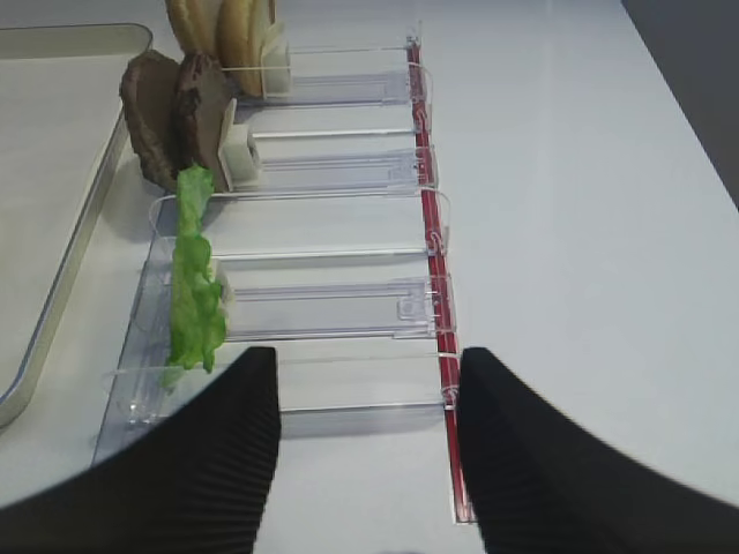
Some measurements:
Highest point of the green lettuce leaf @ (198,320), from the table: 11 centimeters
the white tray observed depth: 44 centimeters
